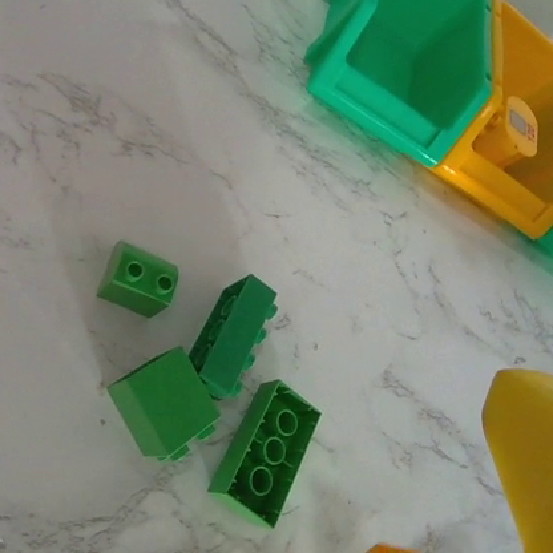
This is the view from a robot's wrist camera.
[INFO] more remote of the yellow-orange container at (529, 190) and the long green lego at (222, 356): The yellow-orange container.
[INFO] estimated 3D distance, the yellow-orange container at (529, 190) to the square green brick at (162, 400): 0.393 m.
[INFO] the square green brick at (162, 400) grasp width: 0.041 m.
